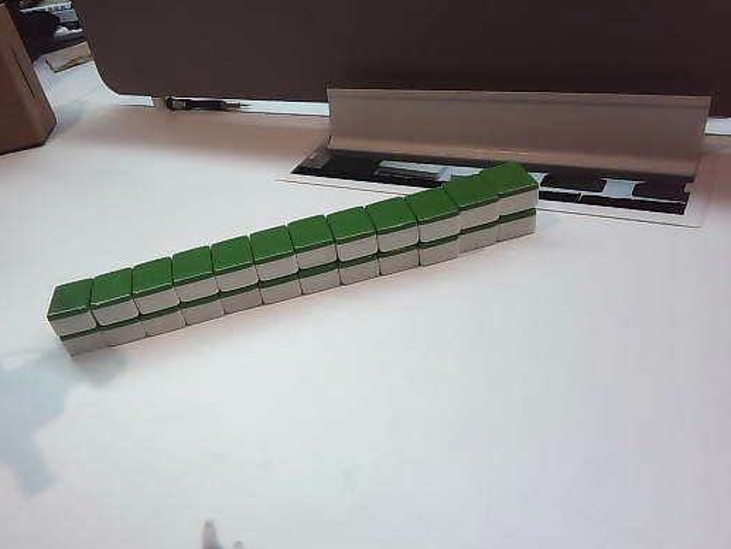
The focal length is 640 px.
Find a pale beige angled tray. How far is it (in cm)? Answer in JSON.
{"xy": [512, 115], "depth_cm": 61.5}
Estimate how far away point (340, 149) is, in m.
0.723
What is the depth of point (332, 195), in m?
0.641
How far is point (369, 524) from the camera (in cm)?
35.1
